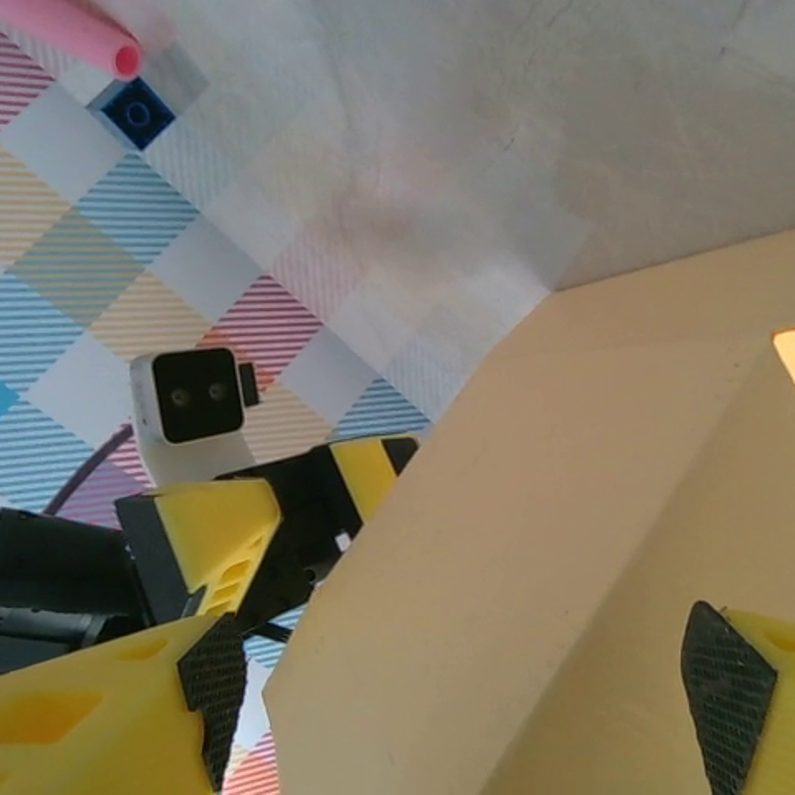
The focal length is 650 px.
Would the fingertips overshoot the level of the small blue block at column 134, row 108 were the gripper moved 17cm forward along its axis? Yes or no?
No
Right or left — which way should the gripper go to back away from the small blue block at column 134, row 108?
Right
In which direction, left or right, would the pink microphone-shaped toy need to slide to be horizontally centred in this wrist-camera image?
Right
